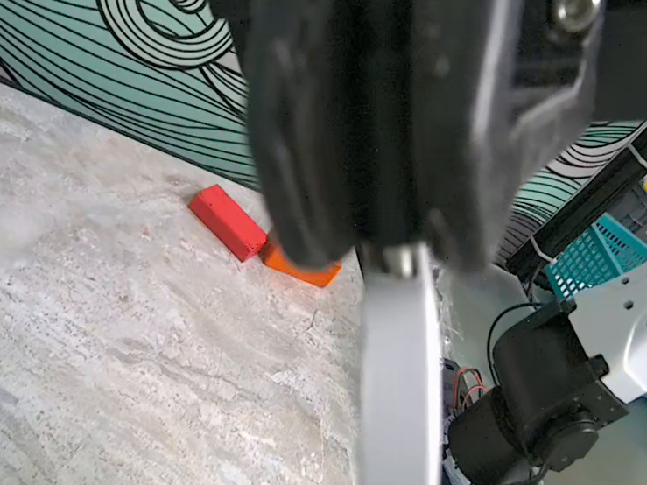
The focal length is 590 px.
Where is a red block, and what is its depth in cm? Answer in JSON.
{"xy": [218, 211], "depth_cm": 45.8}
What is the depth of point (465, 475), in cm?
44.9
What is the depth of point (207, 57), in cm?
50.8
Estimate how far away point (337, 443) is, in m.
0.408
